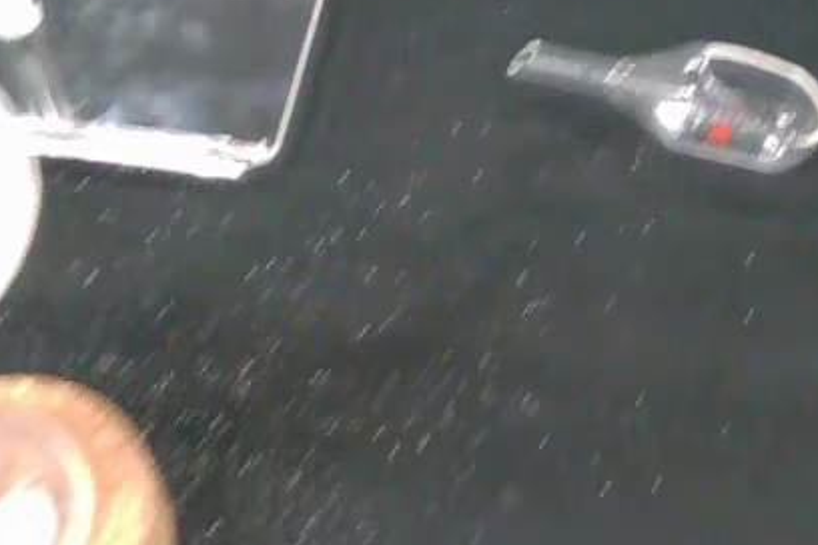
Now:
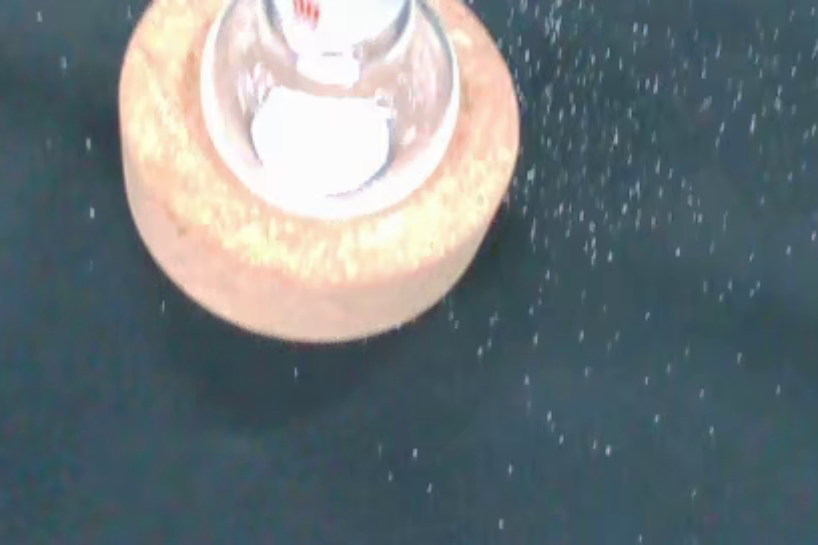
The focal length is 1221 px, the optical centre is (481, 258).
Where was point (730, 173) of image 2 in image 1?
[401, 490]
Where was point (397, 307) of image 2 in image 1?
out of view
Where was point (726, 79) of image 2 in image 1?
[400, 404]
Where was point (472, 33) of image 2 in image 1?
[115, 429]
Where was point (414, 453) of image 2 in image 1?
out of view
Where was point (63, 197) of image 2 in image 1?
out of view
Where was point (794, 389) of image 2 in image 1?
out of view
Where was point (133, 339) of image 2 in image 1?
out of view
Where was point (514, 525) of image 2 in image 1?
out of view
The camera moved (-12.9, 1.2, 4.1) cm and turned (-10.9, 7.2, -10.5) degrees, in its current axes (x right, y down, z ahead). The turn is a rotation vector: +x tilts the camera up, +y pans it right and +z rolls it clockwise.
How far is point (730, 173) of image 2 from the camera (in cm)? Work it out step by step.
Match in image 1: (401, 490)
Lens distortion: small
Corrected for the turn = (401, 490) rotated by (10.9, -7.2, 10.5) degrees = (228, 225)
Parallax in x = 228 - 730 = -502 px
Pixels from centre = 228 - 481 = -253 px
Depth = (focal length * move right - pixels from centre * move ahead) / parallax = (1221 * (-12.9) - (-253) * 4.1) / (-502) = (-15750.9 - (-1037.3)) / (-502) = -14713.6 / (-502) = 29.3 cm
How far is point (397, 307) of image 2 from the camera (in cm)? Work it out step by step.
Match in image 1: out of view, so can't triangulate
Estimated depth: about 24.6 cm
